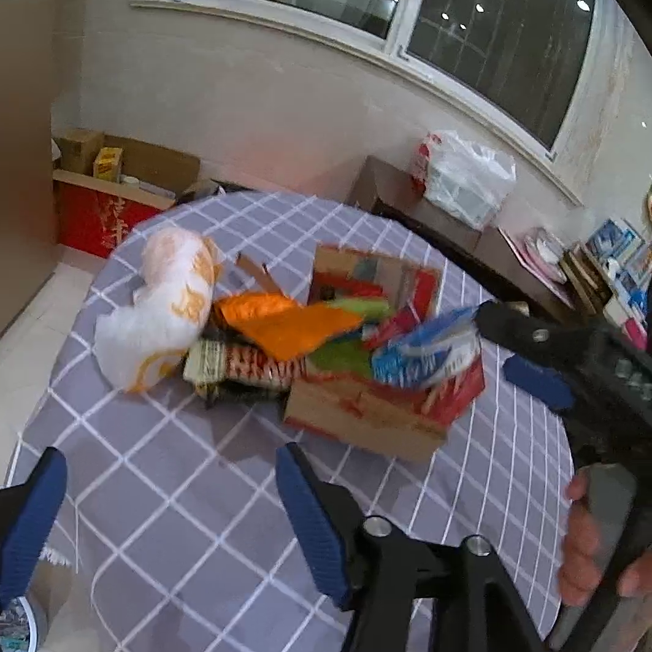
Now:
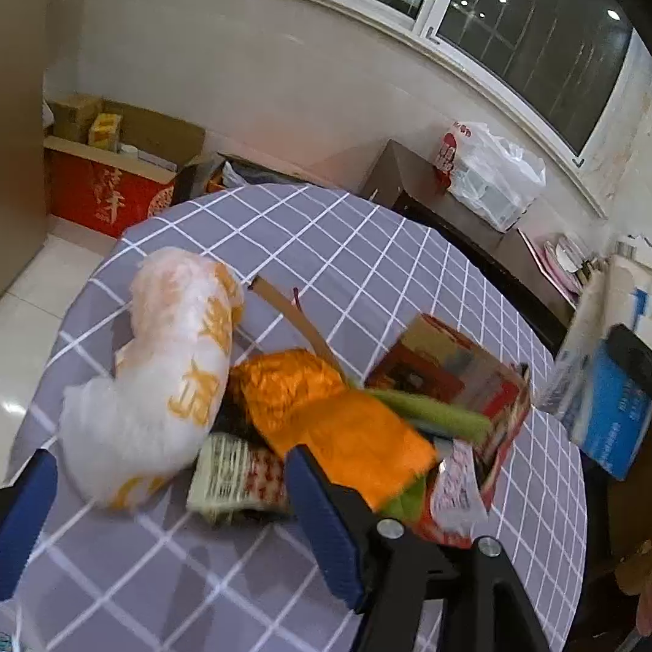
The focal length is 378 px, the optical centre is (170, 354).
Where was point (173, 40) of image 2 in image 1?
[167, 76]
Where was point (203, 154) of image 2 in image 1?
[199, 181]
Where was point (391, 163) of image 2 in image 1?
[369, 176]
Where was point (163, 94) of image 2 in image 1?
[160, 127]
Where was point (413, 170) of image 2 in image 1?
[392, 181]
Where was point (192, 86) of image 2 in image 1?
[186, 118]
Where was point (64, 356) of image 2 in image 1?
[94, 303]
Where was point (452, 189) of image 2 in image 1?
[427, 195]
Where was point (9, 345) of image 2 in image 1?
[24, 361]
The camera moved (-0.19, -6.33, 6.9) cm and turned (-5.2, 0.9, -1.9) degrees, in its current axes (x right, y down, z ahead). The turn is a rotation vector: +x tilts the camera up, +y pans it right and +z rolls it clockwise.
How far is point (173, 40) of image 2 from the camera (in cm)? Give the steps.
Match in image 1: (167, 76)
Lens distortion: too large to triangulate
Depth by eye ≈ 82.4 cm
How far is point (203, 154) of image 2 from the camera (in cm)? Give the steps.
Match in image 1: (199, 181)
Lens distortion: too large to triangulate
Depth by eye ≈ 108.6 cm
